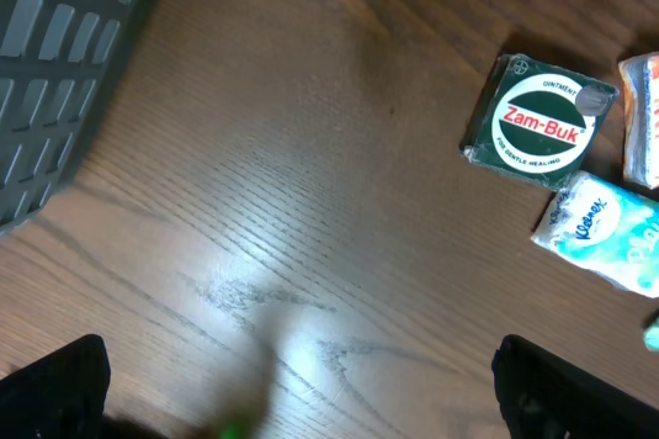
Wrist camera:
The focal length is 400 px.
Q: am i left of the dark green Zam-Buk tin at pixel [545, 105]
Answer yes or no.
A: yes
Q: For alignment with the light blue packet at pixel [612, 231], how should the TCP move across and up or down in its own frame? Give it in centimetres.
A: right 18.6 centimetres, down 3.7 centimetres
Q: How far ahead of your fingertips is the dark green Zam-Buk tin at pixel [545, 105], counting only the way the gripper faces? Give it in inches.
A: 6.3 inches
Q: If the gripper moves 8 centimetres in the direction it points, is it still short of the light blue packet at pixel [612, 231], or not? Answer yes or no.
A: yes
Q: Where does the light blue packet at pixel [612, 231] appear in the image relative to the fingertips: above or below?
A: above
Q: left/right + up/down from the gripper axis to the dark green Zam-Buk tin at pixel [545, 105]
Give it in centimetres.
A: right 14.2 centimetres, up 3.0 centimetres
